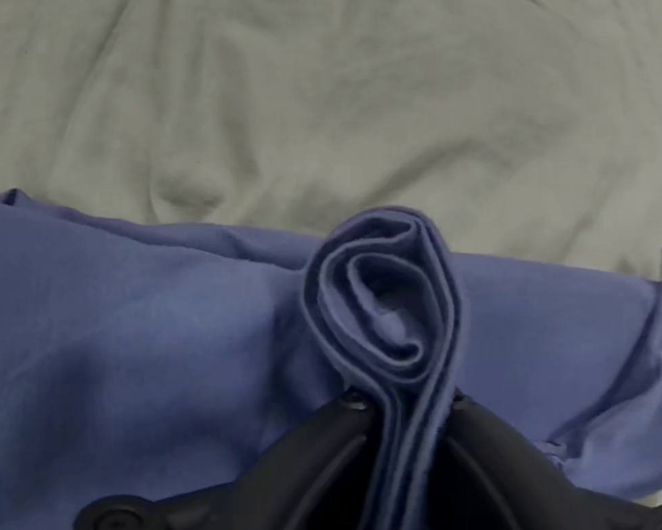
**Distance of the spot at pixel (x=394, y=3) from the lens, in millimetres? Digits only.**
143

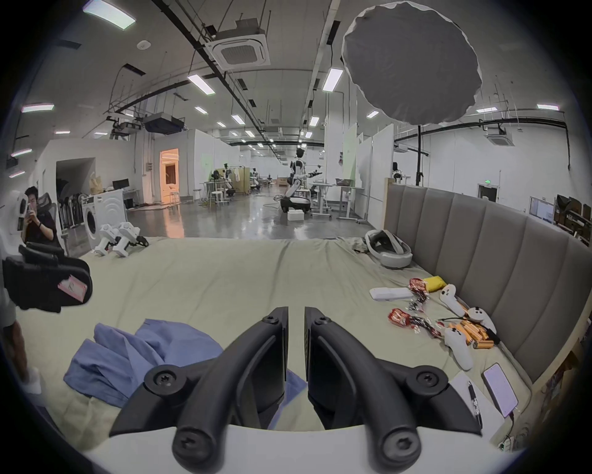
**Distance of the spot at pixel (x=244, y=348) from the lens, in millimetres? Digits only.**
64

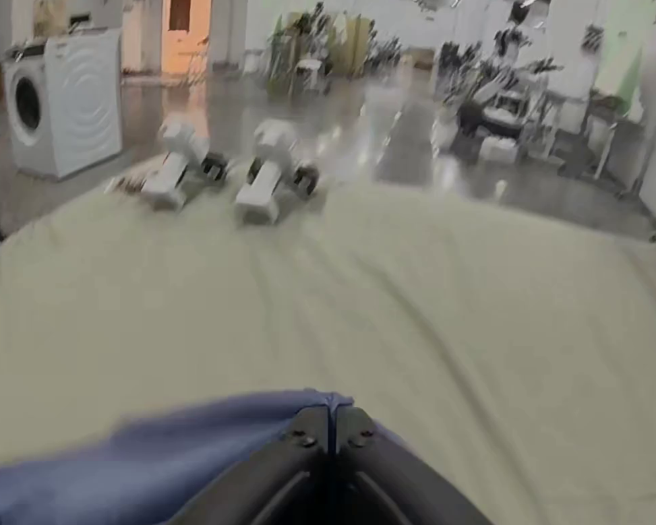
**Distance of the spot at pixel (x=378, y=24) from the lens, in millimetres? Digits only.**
6051

